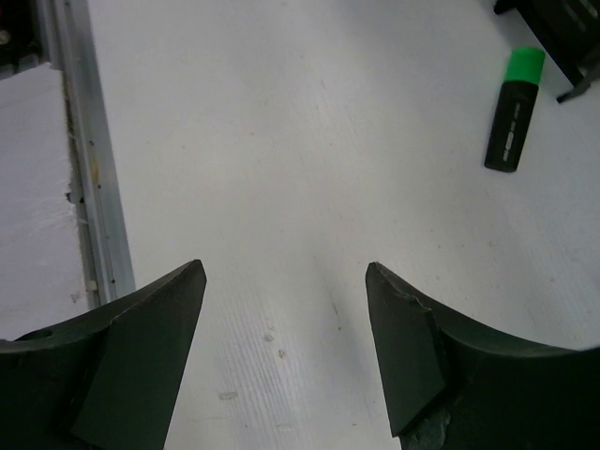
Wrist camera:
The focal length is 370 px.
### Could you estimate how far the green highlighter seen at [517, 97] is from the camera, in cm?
The camera sees the green highlighter seen at [517, 97] at a depth of 28.6 centimetres.

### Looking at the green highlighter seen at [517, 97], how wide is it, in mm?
The width across the green highlighter seen at [517, 97] works out to 26 millimetres.

